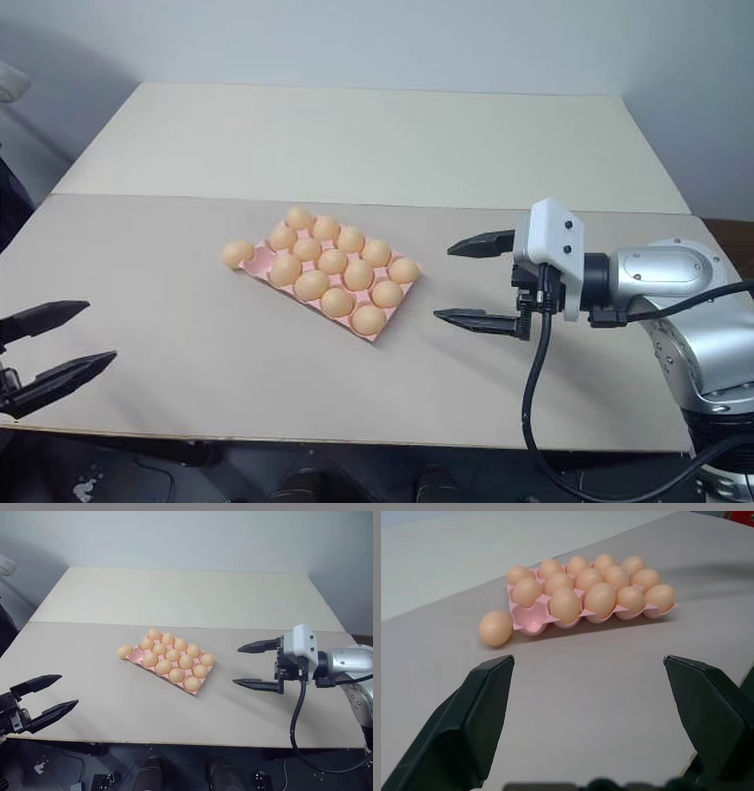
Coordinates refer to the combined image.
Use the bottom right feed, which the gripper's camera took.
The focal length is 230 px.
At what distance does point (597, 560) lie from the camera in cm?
36.5

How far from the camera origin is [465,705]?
6.3 centimetres

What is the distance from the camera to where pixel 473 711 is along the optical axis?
0.205ft

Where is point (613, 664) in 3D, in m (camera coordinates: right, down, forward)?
(0.055, 0.015, 0.269)

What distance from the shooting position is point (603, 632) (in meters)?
0.311

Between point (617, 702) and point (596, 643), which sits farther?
point (596, 643)

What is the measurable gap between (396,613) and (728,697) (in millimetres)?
399

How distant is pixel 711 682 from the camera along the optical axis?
0.072 meters

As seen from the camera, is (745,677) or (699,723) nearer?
(699,723)

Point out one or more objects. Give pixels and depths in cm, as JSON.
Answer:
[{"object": "moulded pink carton", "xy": [529, 619], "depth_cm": 29.7}]

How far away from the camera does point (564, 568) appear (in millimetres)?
366

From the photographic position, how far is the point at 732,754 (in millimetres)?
62

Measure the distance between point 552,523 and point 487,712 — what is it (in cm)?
66.7

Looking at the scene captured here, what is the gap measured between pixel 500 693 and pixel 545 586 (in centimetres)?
25.4

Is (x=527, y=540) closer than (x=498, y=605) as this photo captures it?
No

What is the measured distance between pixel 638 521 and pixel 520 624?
56.3 cm

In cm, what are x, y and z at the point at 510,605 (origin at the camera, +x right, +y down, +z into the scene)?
(-7.3, -6.1, 29.6)

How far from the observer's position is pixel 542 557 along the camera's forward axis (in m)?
0.469
